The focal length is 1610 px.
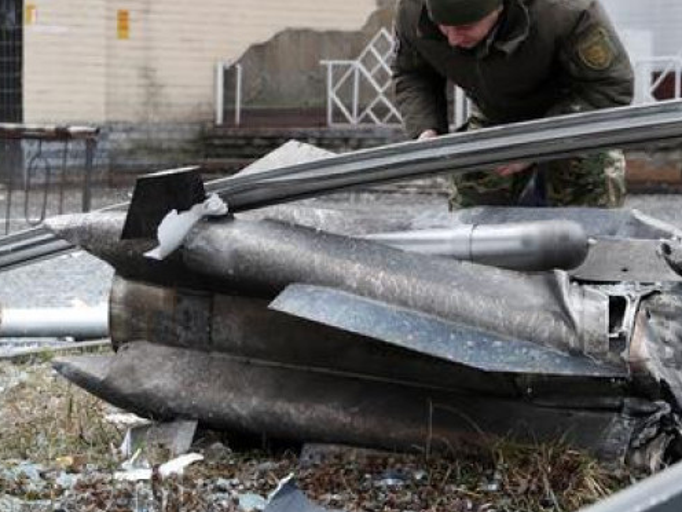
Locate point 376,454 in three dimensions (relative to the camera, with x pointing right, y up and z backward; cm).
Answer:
(10, -57, -462)

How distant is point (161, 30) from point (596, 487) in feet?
44.9

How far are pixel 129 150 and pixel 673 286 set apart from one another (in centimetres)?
1280

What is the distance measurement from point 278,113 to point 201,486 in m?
14.0

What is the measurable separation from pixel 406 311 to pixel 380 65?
14371 mm

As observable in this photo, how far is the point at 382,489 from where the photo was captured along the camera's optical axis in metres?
4.39

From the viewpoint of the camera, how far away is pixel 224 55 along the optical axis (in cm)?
1790

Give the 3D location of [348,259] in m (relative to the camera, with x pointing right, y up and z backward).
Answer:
(0.02, -0.01, -4.42)

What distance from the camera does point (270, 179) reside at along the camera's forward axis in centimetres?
468

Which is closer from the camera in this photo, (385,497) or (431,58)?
(385,497)

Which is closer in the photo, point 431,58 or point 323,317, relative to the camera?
point 323,317

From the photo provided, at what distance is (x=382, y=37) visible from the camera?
738 inches

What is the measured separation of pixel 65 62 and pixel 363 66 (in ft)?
12.1

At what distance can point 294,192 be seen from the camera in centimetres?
459

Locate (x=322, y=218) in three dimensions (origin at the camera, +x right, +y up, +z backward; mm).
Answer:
(-57, 116, -4945)

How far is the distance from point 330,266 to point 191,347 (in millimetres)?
751

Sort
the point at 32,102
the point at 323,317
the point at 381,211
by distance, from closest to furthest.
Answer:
the point at 323,317
the point at 381,211
the point at 32,102

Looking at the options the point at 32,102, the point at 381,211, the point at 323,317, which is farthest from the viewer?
the point at 32,102

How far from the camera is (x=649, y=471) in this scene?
427cm

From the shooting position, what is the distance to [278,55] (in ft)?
60.0

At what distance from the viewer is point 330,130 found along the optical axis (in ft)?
57.0

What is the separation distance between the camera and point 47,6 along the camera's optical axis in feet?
53.2

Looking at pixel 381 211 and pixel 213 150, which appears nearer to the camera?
pixel 381 211
